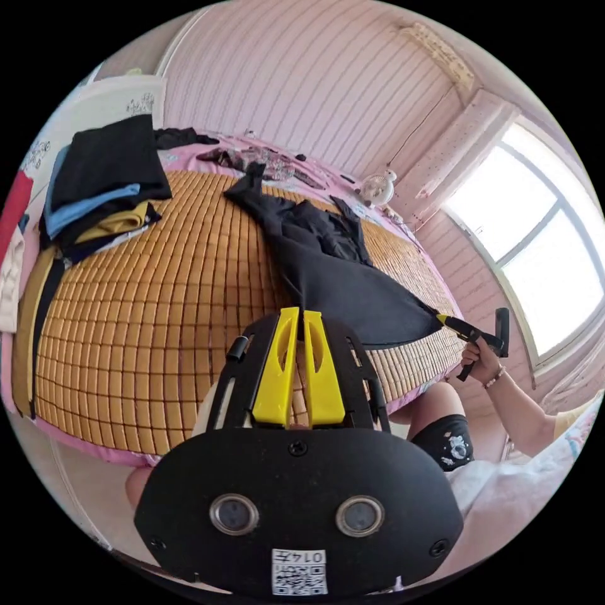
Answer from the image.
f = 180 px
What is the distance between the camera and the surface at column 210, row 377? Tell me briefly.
Roughly 252 mm.
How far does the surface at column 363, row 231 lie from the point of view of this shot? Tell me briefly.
About 838 mm.
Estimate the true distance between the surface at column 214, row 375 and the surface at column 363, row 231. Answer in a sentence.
The distance is about 893 mm.
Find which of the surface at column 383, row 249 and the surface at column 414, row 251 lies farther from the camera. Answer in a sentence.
The surface at column 414, row 251 is the farther one.
